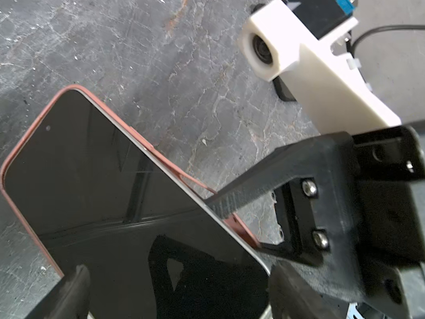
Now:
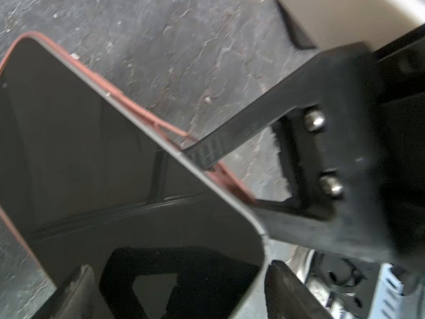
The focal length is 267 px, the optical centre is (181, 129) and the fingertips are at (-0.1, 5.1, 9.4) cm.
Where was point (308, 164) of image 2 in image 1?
[301, 219]
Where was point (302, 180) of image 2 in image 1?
[295, 231]
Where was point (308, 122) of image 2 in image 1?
[305, 188]
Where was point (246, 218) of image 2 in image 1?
[254, 257]
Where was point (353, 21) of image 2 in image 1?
[337, 110]
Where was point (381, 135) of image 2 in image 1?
[357, 205]
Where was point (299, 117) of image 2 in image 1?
[297, 183]
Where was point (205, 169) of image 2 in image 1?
[222, 217]
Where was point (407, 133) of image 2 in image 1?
[375, 208]
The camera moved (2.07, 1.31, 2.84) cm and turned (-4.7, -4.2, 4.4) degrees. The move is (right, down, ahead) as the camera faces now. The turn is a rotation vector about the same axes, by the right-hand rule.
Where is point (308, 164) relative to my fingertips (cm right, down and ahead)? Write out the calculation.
In image 1: (301, 219)
Lens distortion: small, but non-square pixels can throw off triangulation
Estimated depth ≈ 10.0 cm
Right of the camera = (x − centre x) × depth / focal length = (308 − 181) × 10.0 / 267 = 4.8 cm
Down from the camera = (y − centre y) × depth / focal length = (164 − 129) × 10.0 / 267 = 1.3 cm
Offset = (right, down, depth) − fingertips = (4.8, 1.3, 10.0) − (-0.1, 5.1, 9.4) = (4.9, -3.8, 0.6) cm
Between the fingers? no
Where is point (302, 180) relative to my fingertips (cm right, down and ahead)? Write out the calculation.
In image 1: (295, 231)
Lens distortion: small, but non-square pixels can throw off triangulation
Estimated depth ≈ 11.0 cm
Right of the camera = (x − centre x) × depth / focal length = (302 − 181) × 11.0 / 267 = 5.0 cm
Down from the camera = (y − centre y) × depth / focal length = (180 − 129) × 11.0 / 267 = 2.1 cm
Offset = (right, down, depth) − fingertips = (5.0, 2.1, 11.0) − (-0.1, 5.1, 9.4) = (5.1, -3.0, 1.6) cm
Between the fingers? no
